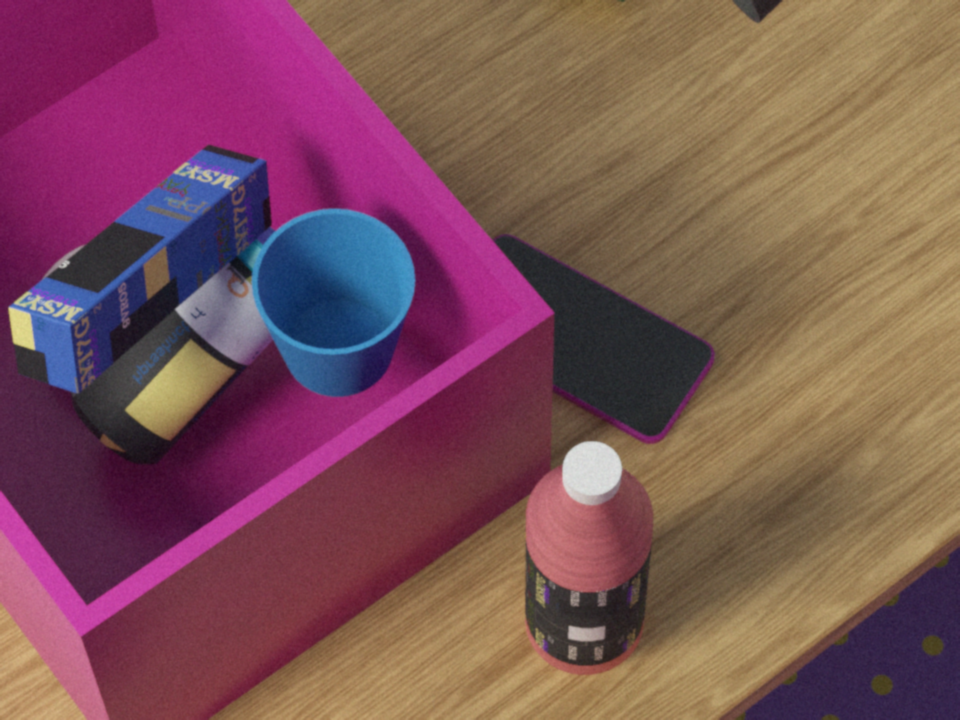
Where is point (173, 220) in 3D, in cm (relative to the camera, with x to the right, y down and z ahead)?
(-16.5, -7.5, 173.0)

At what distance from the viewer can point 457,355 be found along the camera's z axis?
167.9cm

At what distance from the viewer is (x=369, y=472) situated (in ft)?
5.560

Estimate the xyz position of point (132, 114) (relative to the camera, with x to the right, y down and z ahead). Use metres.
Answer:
(-0.216, -0.152, 1.995)

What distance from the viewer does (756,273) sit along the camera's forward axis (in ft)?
6.384

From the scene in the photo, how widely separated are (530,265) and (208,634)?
1.134ft

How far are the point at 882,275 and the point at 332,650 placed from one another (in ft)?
1.334

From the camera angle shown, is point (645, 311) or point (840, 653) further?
point (840, 653)

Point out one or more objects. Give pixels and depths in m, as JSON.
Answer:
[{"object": "cup", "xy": [334, 298], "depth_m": 1.825}, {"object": "bottle", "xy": [587, 562], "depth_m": 1.693}]

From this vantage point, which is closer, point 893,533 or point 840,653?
point 893,533

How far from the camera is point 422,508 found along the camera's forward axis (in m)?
1.787

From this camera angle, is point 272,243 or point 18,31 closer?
point 272,243

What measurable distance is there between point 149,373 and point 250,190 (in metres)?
0.124

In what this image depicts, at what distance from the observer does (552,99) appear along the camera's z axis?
6.562 feet

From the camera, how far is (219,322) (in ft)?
5.915

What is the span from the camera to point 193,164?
5.832ft

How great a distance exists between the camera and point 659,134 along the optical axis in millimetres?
1988

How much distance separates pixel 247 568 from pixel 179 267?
6.66 inches
